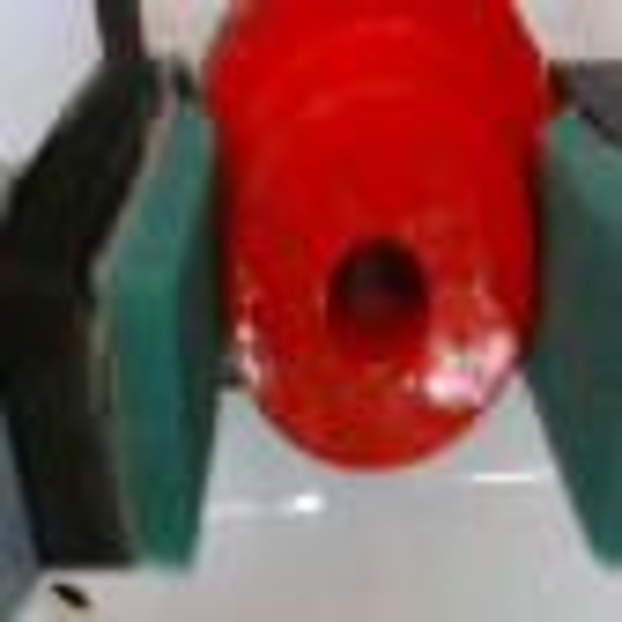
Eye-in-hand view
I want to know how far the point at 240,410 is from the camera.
324 mm.
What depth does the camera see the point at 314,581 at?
373 mm.
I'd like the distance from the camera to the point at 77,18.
277 mm.
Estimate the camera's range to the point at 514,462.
353 mm.
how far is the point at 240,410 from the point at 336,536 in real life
115 mm.
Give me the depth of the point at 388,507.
354 mm.
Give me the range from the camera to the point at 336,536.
359 mm.
